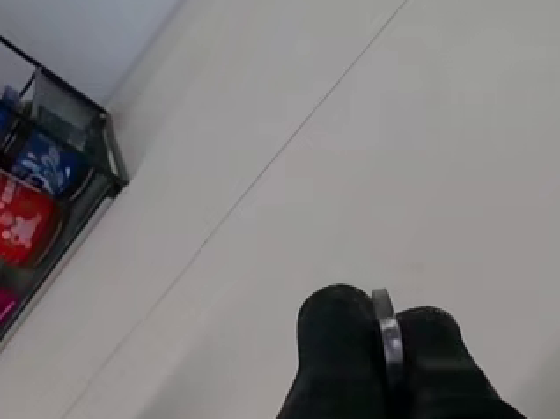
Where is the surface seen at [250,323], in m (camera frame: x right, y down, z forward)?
(-0.010, 0.042, 0.253)

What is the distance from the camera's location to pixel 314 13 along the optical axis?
0.391 m

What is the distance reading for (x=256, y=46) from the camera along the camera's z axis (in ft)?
1.435

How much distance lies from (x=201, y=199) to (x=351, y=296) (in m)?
0.271

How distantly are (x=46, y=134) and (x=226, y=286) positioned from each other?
0.948 feet

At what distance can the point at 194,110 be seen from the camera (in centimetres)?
45.8

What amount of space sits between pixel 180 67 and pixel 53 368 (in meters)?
0.256

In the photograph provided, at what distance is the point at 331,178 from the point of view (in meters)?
0.270

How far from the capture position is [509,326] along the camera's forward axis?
0.161 metres

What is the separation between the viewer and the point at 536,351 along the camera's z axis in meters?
0.151

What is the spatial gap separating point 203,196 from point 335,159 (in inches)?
4.14

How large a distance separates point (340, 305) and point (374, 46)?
0.237 meters

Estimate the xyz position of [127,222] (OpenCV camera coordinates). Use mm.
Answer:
(-93, 9, 435)

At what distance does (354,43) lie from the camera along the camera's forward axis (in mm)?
329

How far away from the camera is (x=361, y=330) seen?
3.36 inches

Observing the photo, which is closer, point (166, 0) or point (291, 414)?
point (291, 414)

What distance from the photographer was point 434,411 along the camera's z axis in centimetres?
6.7

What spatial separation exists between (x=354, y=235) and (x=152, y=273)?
0.499ft

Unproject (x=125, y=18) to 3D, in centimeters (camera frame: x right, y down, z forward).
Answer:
(-13.8, -17.1, 65.7)

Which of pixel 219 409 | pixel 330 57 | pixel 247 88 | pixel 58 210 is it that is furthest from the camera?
pixel 58 210

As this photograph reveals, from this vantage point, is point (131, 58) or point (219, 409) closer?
point (219, 409)

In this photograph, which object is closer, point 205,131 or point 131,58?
point 205,131

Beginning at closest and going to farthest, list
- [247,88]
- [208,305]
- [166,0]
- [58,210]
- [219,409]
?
[219,409]
[208,305]
[247,88]
[58,210]
[166,0]
